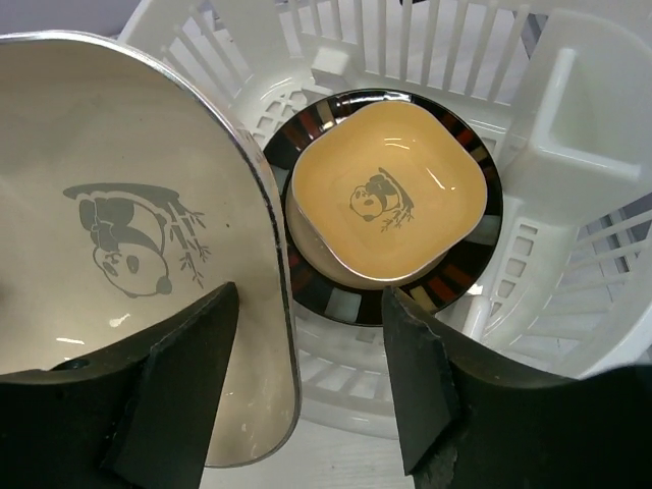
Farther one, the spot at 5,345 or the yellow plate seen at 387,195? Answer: The yellow plate seen at 387,195.
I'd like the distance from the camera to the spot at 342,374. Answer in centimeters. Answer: 36.6 centimeters.
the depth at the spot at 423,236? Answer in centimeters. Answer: 33.5 centimeters.
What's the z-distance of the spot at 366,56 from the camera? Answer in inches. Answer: 15.5 inches.
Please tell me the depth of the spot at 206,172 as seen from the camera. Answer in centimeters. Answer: 12.8 centimeters.
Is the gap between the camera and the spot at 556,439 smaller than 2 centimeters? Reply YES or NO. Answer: NO.
